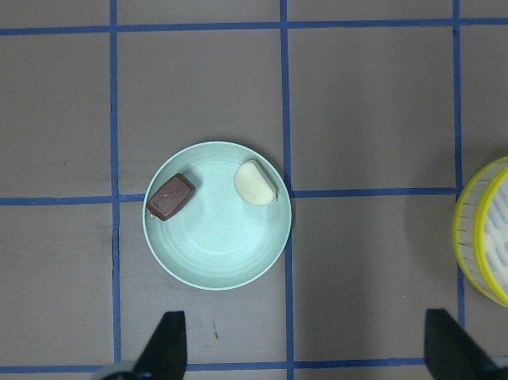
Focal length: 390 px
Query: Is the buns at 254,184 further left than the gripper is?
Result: Yes.
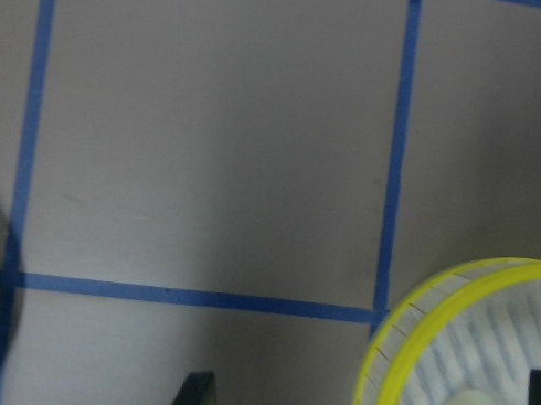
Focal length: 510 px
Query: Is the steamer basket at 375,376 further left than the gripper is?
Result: No.
